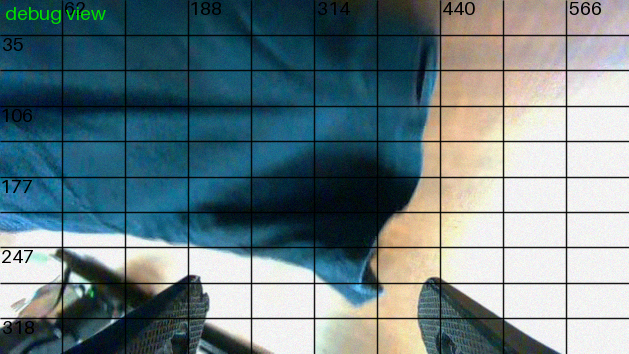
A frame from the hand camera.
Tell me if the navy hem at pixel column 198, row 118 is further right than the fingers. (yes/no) no
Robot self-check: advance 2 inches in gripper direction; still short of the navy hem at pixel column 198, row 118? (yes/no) yes
